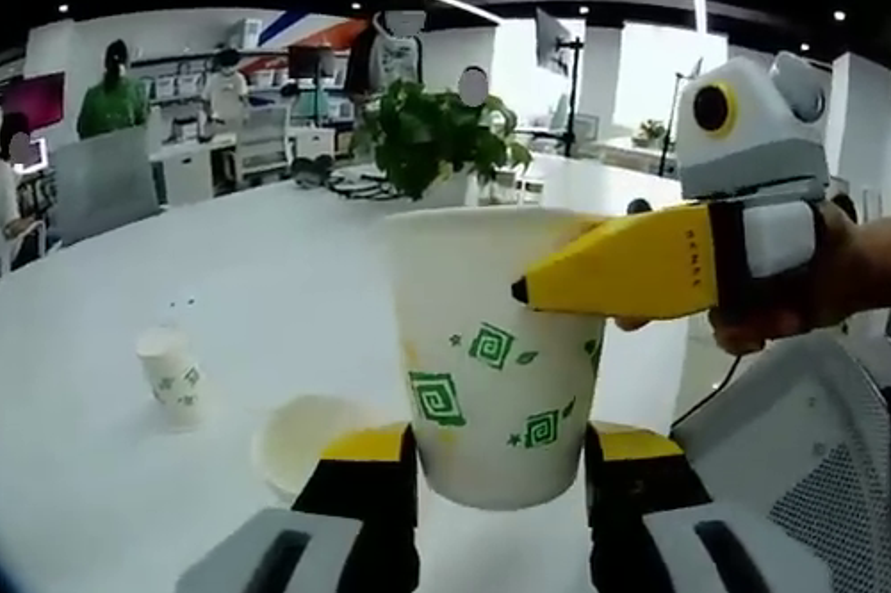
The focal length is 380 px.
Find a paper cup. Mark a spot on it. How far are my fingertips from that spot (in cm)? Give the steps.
Where the fingertips would meet: at (489, 392), depth ~ 12.4 cm
Paper cup: at (498, 373), depth ~ 9.0 cm
Ahead = object depth - fingertip depth = 9.0 - 12.4 = -3.4 cm
Right of the fingertips ~ 0.3 cm
Down from the fingertips ~ -1.9 cm
Straight-line distance = sqrt(ahead**2 + right**2 + down**2) = sqrt((-3.4)**2 + 0.3**2 + (-1.9)**2) = 3.9 cm
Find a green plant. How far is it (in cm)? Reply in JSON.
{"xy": [426, 134], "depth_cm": 70.1}
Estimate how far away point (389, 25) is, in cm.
141.5
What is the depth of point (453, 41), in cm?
600.5
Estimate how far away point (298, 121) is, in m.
3.540
